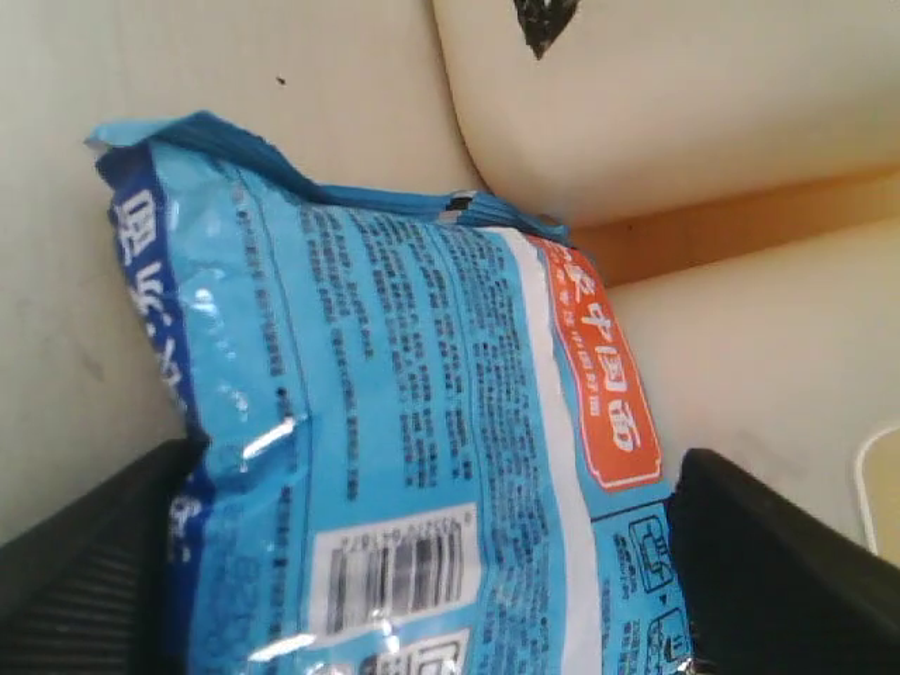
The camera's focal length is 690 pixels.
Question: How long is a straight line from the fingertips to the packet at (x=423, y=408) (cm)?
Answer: 1.5

